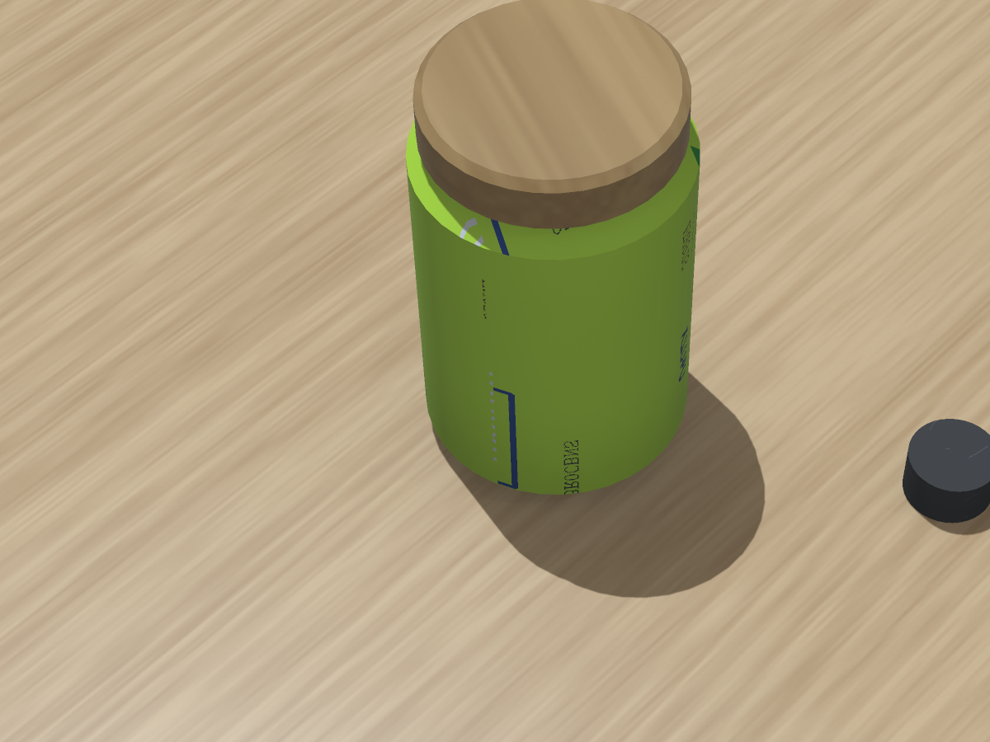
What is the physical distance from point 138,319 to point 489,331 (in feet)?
0.424

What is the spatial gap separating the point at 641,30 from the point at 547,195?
5.2 centimetres

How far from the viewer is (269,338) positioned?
60.8cm

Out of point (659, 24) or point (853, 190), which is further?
point (659, 24)

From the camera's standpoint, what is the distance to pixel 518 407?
21.31 inches

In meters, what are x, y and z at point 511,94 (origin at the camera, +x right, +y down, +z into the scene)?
(0.003, -0.060, 0.503)

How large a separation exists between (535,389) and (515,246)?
4.7cm

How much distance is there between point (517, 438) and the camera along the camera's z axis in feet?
1.807

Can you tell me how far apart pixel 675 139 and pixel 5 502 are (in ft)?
0.647

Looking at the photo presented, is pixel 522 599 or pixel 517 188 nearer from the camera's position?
pixel 517 188

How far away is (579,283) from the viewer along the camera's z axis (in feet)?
1.660

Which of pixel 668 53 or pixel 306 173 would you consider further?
pixel 306 173

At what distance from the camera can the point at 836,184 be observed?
63.6 centimetres

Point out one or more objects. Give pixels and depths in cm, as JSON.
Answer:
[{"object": "jar", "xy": [554, 241], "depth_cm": 49.9}]

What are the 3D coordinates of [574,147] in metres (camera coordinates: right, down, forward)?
(0.017, -0.047, 0.492)

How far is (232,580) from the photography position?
560 mm

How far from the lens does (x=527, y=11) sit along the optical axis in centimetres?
51.9

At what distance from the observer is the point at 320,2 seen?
2.260 ft
